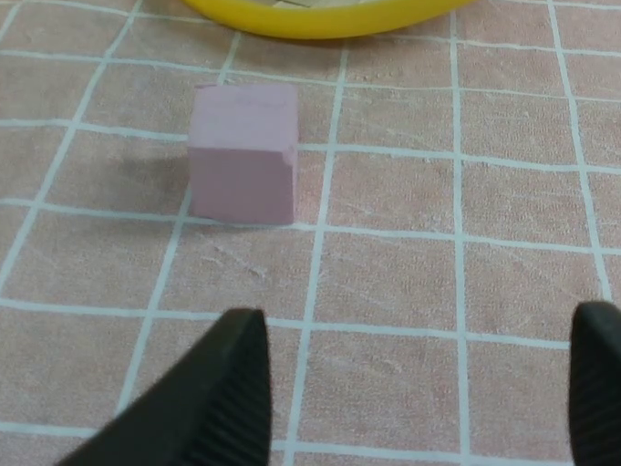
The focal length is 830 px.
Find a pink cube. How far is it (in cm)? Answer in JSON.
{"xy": [243, 122], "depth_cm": 27.2}
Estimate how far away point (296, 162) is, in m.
0.28
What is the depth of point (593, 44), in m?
0.38
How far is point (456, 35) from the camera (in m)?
0.38
